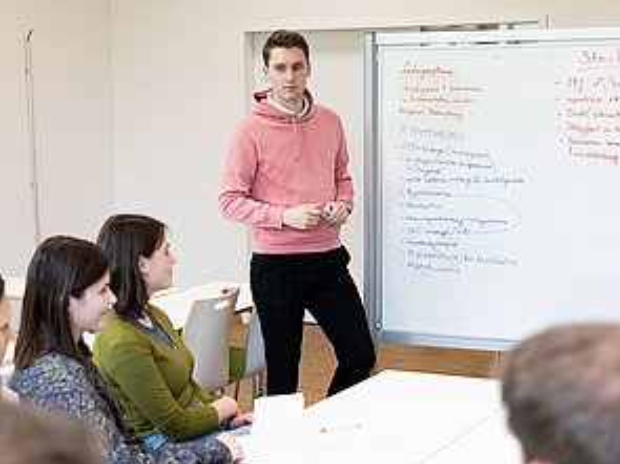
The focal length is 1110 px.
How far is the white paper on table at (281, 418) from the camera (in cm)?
274.2
